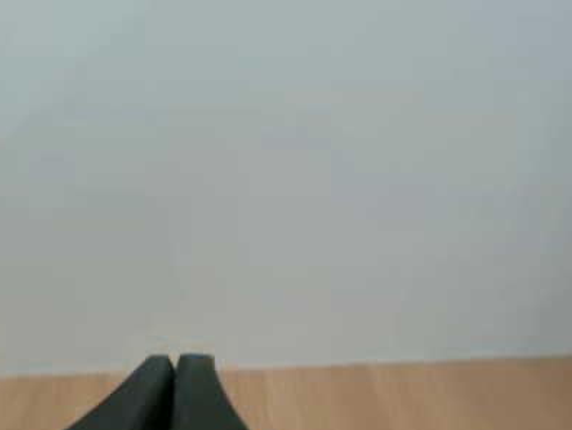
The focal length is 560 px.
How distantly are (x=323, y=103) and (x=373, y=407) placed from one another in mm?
221

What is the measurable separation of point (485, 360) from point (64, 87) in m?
0.385

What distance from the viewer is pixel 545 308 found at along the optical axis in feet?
1.513

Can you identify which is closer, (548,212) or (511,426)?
(511,426)

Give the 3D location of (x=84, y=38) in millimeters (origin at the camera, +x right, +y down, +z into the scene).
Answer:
(-131, -115, 358)

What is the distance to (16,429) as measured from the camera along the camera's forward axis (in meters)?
0.383

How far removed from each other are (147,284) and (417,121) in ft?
0.755

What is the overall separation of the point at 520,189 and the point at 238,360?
0.825ft

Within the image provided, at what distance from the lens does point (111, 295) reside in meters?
0.424

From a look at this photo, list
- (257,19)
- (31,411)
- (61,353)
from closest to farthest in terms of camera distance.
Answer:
(257,19) → (31,411) → (61,353)

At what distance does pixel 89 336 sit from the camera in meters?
0.435

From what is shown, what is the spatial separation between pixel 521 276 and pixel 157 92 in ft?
1.011

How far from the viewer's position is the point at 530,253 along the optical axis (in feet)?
1.453

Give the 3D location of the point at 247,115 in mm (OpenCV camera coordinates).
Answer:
(-27, -68, 386)

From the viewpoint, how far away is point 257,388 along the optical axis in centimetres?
43.3

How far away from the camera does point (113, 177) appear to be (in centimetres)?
39.3

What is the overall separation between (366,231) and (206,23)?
186 millimetres

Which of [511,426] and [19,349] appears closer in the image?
[511,426]

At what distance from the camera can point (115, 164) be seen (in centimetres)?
38.9

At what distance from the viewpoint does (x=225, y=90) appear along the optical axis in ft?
1.244

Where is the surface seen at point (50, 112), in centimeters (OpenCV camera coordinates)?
(-16.1, -7.0, 37.3)

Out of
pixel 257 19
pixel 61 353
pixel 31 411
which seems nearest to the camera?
pixel 257 19

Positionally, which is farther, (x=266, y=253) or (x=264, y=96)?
(x=266, y=253)
